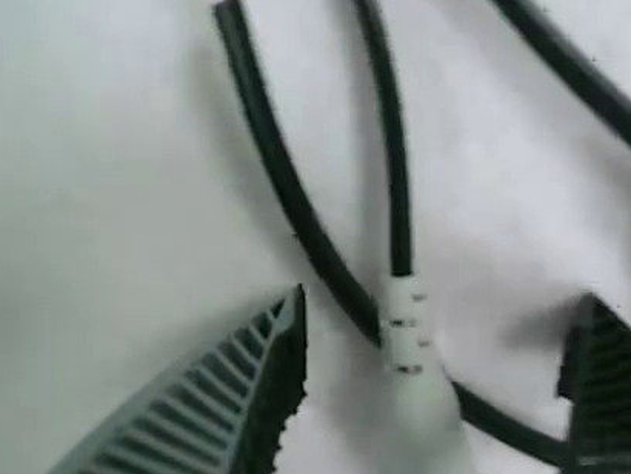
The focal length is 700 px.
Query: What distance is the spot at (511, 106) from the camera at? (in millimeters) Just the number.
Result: 118
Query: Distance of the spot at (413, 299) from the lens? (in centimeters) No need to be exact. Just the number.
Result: 12
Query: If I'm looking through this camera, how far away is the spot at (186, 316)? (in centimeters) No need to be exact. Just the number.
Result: 14
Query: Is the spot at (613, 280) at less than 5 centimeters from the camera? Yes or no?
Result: No
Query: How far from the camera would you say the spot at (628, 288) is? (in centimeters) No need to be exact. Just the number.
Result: 13
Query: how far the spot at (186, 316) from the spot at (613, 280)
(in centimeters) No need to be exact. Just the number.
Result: 8
